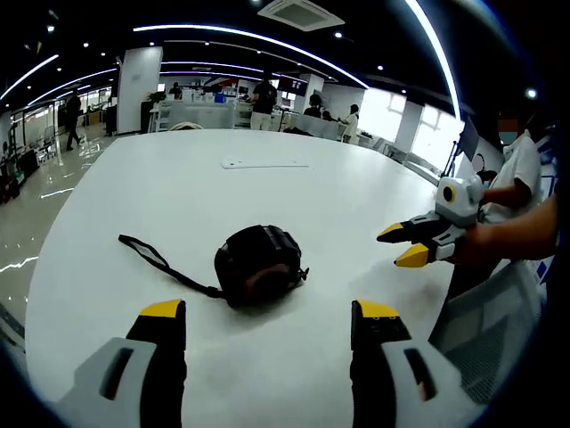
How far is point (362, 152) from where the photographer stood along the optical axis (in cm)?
129.4

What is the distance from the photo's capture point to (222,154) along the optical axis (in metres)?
0.58

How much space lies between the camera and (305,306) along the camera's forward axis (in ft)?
0.68

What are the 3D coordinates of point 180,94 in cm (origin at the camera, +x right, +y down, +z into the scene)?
(-268.5, -338.9, 386.1)

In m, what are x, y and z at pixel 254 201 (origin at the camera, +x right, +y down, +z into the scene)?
(-0.047, -0.032, 0.374)

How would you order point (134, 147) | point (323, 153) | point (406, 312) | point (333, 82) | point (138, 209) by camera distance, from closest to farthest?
1. point (406, 312)
2. point (138, 209)
3. point (134, 147)
4. point (323, 153)
5. point (333, 82)

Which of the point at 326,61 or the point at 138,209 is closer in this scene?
the point at 138,209

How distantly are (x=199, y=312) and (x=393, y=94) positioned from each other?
23.321 feet

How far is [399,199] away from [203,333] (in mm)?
735

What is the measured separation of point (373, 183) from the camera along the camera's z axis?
684 mm

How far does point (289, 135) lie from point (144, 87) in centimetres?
473.4

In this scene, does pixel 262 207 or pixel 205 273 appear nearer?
pixel 205 273

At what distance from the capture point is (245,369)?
0.434ft

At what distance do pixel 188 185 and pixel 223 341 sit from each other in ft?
1.09

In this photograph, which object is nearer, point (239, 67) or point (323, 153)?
point (323, 153)

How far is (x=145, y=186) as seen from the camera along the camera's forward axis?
34.2cm

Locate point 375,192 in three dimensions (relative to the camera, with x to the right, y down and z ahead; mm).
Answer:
(344, -90, 594)

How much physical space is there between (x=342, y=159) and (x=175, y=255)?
89.5 cm

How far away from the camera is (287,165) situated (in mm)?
604

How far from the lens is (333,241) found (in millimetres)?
320

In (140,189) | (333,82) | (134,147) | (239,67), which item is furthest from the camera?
(333,82)

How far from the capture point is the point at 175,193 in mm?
343

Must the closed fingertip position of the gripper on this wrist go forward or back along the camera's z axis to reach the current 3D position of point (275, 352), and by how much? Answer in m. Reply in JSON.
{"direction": "forward", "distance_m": 0.038}

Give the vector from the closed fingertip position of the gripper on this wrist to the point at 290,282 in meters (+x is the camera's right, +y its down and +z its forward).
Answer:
(0.011, 0.012, 0.082)

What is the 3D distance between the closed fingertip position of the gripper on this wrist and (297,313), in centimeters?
9.8

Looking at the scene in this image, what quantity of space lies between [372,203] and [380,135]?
613.2 centimetres

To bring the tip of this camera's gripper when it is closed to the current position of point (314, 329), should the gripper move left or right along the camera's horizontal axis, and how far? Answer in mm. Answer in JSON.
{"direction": "right", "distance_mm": 38}
